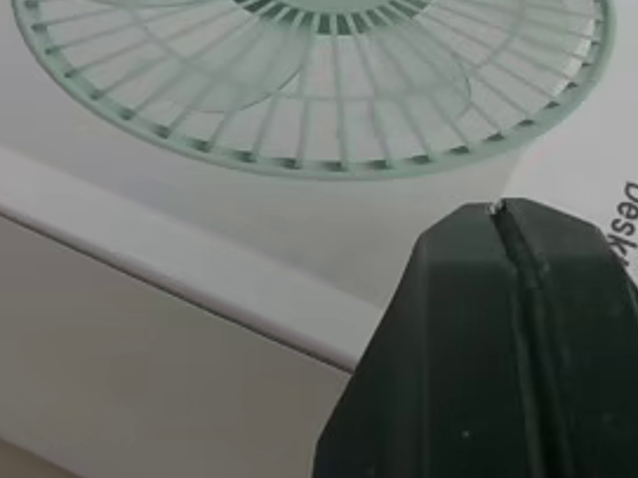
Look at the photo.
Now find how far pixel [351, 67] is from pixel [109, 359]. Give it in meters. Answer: 0.061 meters.
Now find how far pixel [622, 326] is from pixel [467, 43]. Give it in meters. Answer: 0.102 meters.
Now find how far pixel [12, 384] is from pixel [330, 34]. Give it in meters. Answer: 0.084 meters.
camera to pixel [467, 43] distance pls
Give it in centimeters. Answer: 16.1 centimeters.
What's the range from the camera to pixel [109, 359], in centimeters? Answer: 14.9 centimeters.
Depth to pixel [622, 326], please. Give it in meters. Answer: 0.068 meters.
